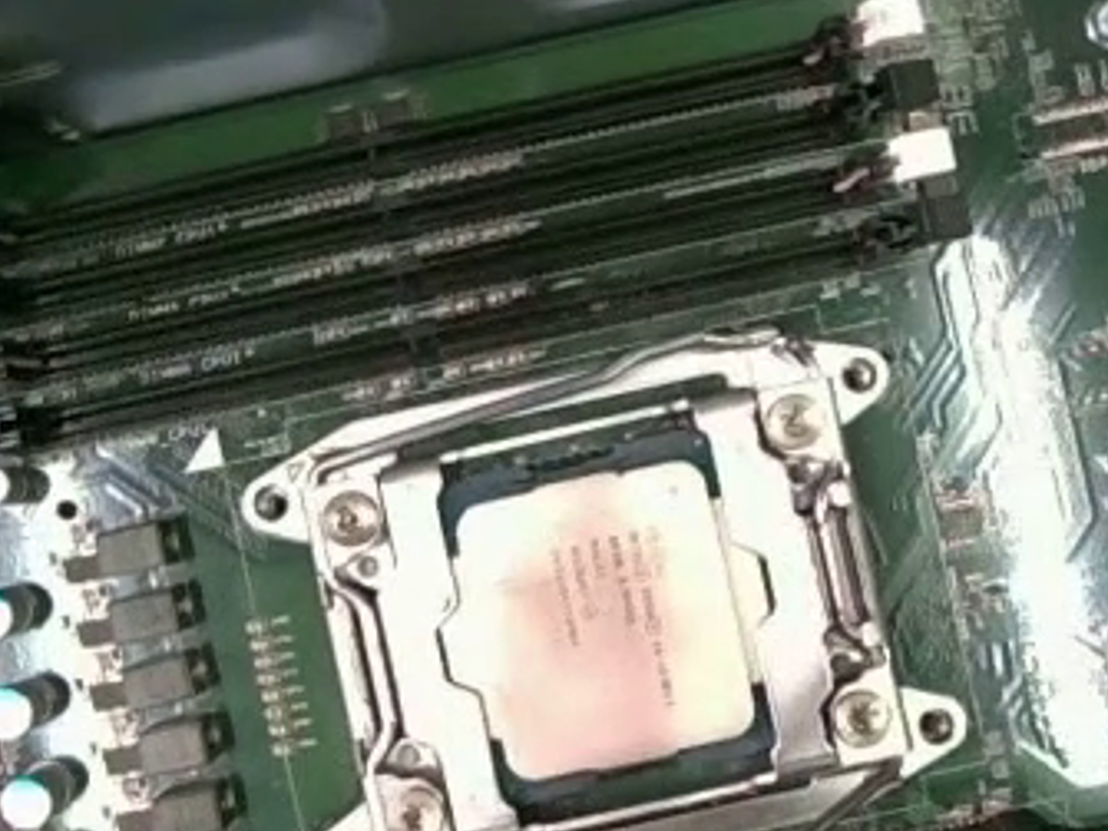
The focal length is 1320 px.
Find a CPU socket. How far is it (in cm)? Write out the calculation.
Position in the image: (600, 587)
Endpoints: (343, 672), (866, 556)
Size in the image = √((866 − 343)² + (672 − 556)²) = 536 px
Real size ≈ 8.3 cm
Depth = focal length × real size ÷ size in the image = 1320 × 8.3 ÷ 536 = 20.4 cm
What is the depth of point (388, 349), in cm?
20.5
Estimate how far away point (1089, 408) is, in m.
0.209
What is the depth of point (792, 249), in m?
0.206
